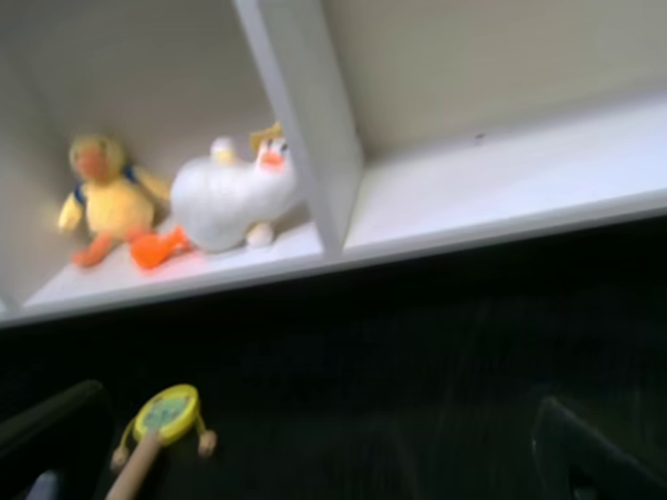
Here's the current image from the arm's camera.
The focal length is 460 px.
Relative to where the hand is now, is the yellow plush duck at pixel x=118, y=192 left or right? left
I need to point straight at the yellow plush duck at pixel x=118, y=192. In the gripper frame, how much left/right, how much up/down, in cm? left by 21.3 centimetres and down by 8.4 centimetres
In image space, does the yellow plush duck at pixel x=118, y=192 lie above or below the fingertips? above
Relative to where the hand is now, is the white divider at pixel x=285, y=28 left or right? left
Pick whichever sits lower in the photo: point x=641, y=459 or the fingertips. point x=641, y=459
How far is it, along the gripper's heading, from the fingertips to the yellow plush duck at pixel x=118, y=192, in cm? 34.5 centimetres
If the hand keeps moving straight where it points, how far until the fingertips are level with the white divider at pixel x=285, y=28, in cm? 25.1 centimetres
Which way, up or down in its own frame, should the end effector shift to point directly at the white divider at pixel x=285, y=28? up
